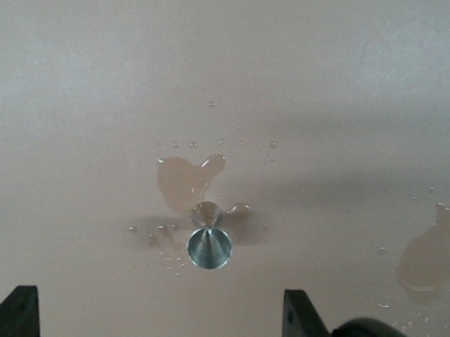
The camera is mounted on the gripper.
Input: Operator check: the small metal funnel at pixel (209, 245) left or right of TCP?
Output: For the small metal funnel at pixel (209, 245), it's right.
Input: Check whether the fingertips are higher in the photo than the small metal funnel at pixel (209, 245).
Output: No.
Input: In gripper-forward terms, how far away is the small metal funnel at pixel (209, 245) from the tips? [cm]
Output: Around 28.0 cm forward.
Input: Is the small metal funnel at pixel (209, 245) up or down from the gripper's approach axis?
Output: In gripper coordinates, pointing straight at the small metal funnel at pixel (209, 245) requires the gripper to move down.
